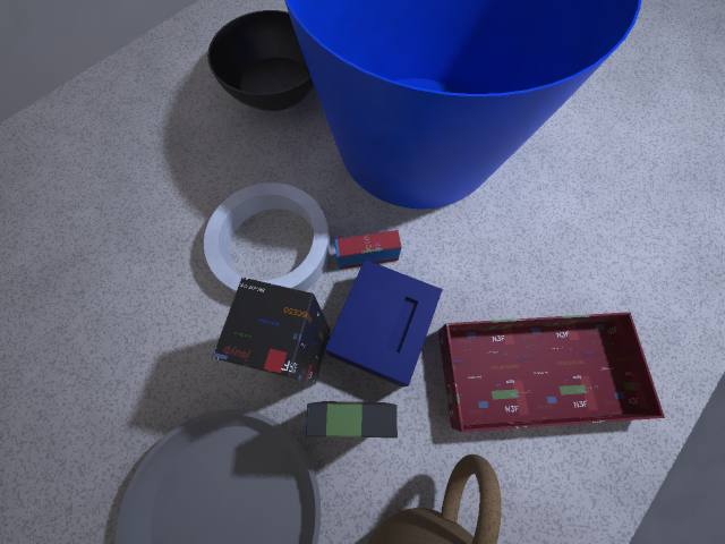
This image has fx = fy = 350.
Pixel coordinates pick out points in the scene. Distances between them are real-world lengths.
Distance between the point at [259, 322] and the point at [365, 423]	7.5 cm
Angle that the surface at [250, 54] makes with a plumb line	38°
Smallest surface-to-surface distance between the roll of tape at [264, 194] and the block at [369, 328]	3.3 cm
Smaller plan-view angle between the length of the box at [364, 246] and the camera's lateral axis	9°
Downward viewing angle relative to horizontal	70°
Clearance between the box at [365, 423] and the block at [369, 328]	1.5 cm
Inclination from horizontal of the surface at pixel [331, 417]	0°
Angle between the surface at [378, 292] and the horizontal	0°
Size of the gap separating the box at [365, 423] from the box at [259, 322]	1.3 cm
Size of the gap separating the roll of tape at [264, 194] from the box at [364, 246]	0.6 cm
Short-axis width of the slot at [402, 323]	1.0 cm
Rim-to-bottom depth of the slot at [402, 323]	0.4 cm
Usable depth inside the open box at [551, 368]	2.7 cm
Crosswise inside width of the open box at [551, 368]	6.9 cm
